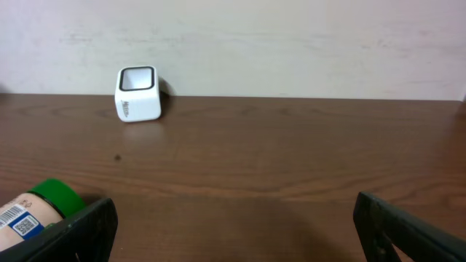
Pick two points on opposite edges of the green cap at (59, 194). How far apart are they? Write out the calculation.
True size ≈ 2.4 cm
Edge pixels: (53, 204), (66, 185)
Size in the image = √((66 − 53)² + (204 − 185)²) = 23 px
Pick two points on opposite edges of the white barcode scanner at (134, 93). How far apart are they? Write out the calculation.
True size ≈ 8.6 cm
Edge pixels: (114, 96), (158, 91)
Size in the image = √((158 − 114)² + (96 − 91)²) = 44 px
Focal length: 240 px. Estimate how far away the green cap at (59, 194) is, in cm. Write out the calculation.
Distance from the camera = focal length × true size ÷ size in the image = 240 × 2.4 ÷ 23 = 25.0 cm
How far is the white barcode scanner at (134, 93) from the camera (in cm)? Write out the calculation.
Distance from the camera = focal length × true size ÷ size in the image = 240 × 8.6 ÷ 44 = 46.9 cm
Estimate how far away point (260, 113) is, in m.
0.523
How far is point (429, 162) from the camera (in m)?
0.374
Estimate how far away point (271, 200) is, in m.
0.313
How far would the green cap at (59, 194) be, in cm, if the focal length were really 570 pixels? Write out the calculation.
Distance from the camera = focal length × true size ÷ size in the image = 570 × 2.4 ÷ 23 = 59.5 cm
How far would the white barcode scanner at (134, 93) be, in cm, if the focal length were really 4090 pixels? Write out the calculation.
Distance from the camera = focal length × true size ÷ size in the image = 4090 × 8.6 ÷ 44 = 799.4 cm
